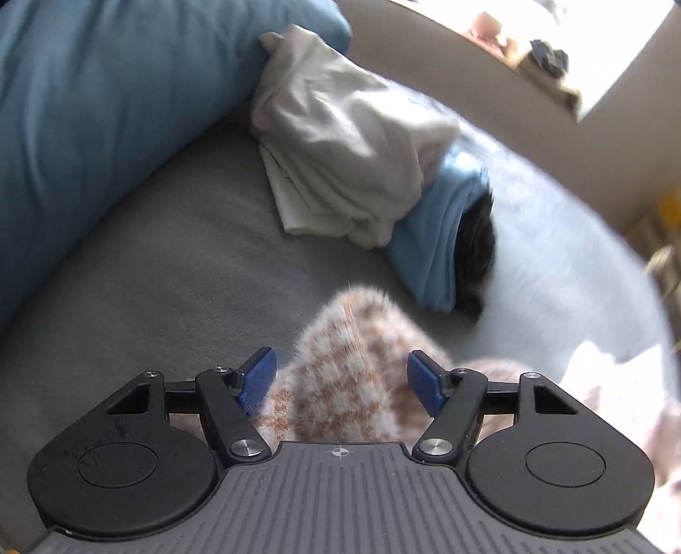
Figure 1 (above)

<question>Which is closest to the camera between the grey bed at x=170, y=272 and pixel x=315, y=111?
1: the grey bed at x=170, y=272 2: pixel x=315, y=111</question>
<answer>1: the grey bed at x=170, y=272</answer>
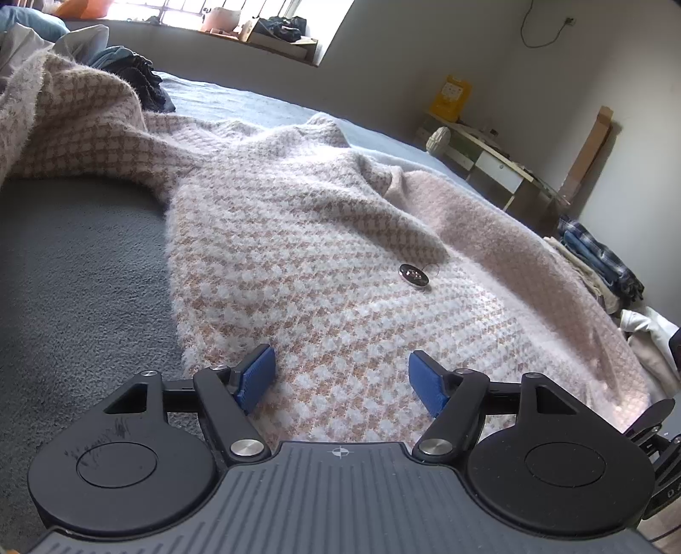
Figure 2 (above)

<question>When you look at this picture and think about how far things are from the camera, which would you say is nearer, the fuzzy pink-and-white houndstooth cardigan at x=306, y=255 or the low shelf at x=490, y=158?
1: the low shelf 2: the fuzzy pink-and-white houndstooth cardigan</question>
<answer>2: the fuzzy pink-and-white houndstooth cardigan</answer>
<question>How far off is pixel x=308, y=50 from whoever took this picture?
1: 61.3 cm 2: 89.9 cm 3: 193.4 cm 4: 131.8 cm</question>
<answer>4: 131.8 cm</answer>
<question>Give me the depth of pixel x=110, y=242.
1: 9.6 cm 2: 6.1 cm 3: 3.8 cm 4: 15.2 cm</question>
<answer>4: 15.2 cm</answer>
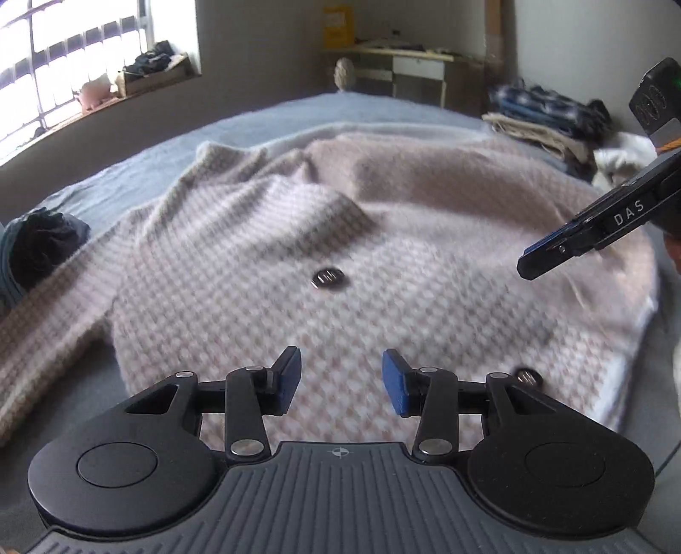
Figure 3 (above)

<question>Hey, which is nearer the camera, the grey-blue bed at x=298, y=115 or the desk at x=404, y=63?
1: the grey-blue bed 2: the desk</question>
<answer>1: the grey-blue bed</answer>
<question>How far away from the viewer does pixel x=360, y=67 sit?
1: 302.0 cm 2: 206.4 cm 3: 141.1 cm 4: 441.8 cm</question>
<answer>3: 141.1 cm</answer>
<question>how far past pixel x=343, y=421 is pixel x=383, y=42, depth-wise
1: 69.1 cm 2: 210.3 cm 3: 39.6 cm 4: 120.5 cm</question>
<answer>4: 120.5 cm</answer>
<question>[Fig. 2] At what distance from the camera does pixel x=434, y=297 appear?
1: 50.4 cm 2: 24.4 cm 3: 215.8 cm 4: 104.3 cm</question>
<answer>2: 24.4 cm</answer>
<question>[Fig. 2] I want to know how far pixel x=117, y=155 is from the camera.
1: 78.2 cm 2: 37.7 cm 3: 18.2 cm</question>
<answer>3: 18.2 cm</answer>
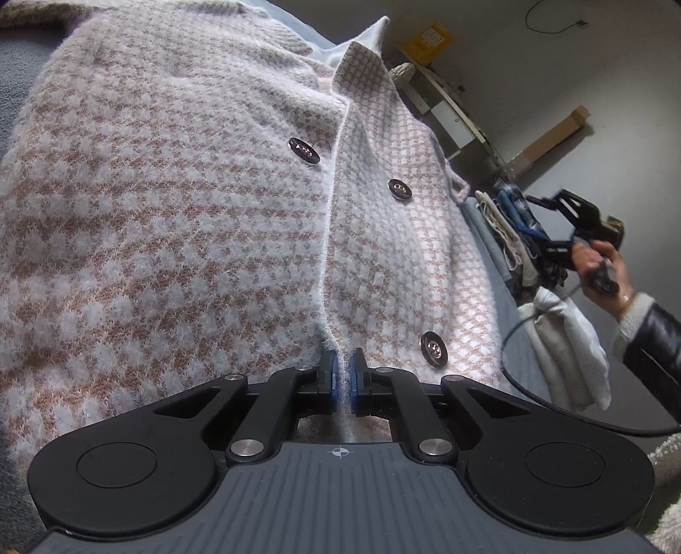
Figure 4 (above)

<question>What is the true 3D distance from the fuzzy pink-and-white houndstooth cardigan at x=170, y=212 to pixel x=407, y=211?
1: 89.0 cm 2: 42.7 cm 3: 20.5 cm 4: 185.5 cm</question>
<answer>3: 20.5 cm</answer>
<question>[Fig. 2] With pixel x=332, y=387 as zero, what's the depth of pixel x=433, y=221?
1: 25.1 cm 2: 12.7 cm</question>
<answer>1: 25.1 cm</answer>
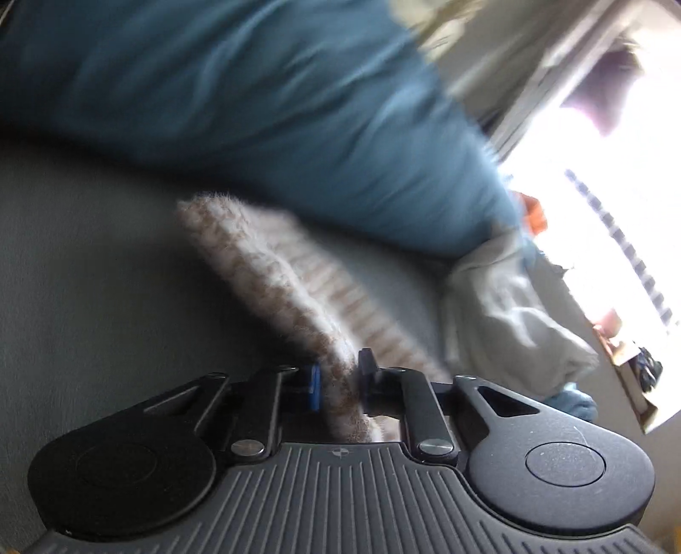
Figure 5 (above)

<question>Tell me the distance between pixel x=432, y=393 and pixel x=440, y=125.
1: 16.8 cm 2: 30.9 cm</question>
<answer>2: 30.9 cm</answer>
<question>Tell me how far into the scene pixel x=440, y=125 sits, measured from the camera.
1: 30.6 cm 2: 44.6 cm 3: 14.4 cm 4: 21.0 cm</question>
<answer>1: 30.6 cm</answer>
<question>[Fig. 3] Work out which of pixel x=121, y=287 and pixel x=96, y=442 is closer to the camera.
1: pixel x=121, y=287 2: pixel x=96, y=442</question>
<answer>2: pixel x=96, y=442</answer>
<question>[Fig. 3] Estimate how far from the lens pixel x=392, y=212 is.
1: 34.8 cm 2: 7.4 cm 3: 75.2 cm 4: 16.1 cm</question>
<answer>1: 34.8 cm</answer>
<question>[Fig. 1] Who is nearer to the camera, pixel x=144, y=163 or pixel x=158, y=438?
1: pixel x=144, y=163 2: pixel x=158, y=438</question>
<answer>2: pixel x=158, y=438</answer>
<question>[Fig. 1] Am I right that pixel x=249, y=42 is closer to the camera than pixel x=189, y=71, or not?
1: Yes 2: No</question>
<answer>2: No</answer>
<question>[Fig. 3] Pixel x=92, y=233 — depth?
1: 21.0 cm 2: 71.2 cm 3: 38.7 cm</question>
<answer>3: 38.7 cm</answer>
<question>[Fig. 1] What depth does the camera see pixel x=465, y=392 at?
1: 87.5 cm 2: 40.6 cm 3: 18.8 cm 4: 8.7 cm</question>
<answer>4: 8.7 cm</answer>
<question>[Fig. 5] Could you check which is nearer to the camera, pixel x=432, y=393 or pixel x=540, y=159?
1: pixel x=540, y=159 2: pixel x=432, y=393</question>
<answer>2: pixel x=432, y=393</answer>
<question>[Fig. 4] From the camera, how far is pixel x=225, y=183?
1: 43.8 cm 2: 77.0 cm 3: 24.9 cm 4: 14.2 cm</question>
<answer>4: 14.2 cm</answer>
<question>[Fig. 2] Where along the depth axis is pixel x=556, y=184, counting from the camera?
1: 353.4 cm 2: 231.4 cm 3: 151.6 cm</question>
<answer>3: 151.6 cm</answer>
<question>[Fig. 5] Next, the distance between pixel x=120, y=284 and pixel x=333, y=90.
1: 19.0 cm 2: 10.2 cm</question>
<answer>1: 19.0 cm</answer>
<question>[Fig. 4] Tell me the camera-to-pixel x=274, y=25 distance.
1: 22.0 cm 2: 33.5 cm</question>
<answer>2: 33.5 cm</answer>
